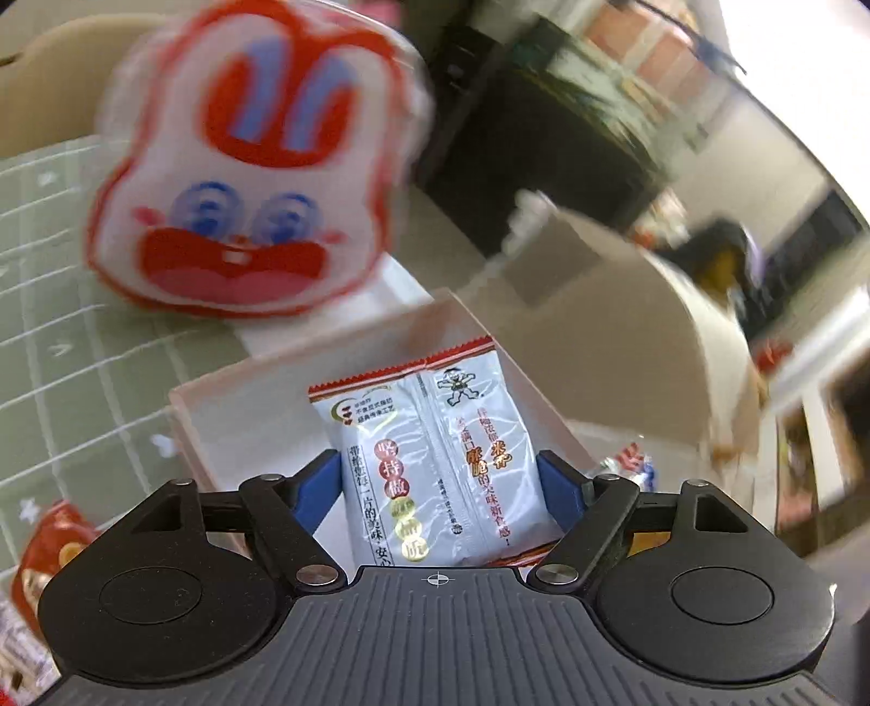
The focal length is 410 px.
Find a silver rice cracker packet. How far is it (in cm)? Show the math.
Position in the image: (435, 462)
Edges: (344, 492), (529, 437)
Apparent size = sqrt((529 - 344)^2 + (492 - 437)^2) = 193 px
Physical size: about 6.7 cm
Distance from the camera = focal length * physical size / apparent size = 410 * 6.7 / 193 = 14.2 cm
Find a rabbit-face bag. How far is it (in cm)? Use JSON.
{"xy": [256, 163], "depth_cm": 18.2}
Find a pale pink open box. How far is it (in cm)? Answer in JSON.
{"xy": [229, 397], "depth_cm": 18.0}
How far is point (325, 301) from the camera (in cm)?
28.6
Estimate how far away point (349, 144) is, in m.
0.205
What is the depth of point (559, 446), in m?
0.258
